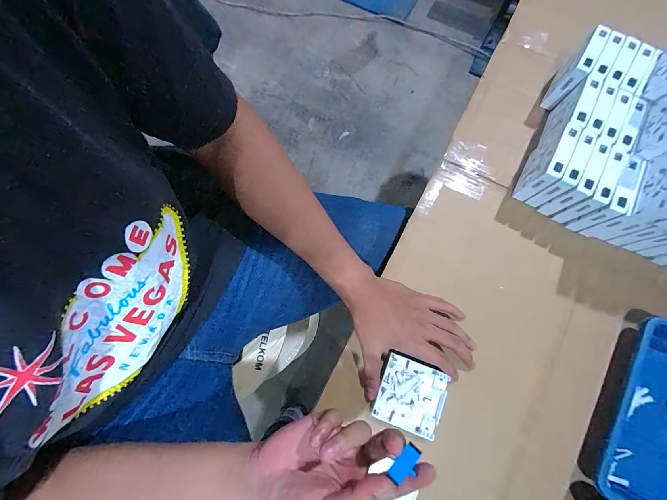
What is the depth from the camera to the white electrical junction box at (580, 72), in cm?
49.6
